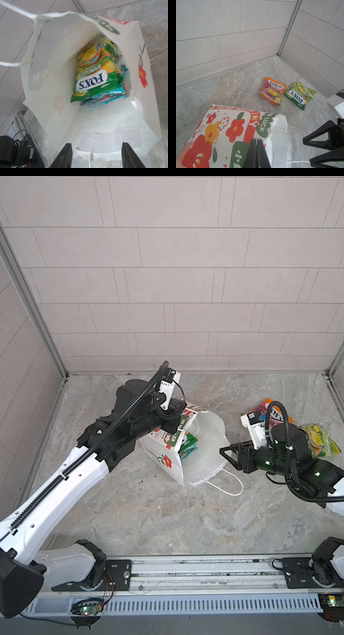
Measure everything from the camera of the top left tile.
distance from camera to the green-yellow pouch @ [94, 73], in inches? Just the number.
10.6

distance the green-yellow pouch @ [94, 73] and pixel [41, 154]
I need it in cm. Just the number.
37.1

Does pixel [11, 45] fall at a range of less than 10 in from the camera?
No

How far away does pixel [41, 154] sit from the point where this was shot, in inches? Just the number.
17.0

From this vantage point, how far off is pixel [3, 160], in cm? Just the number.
35.8

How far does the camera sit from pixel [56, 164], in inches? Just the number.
2.8

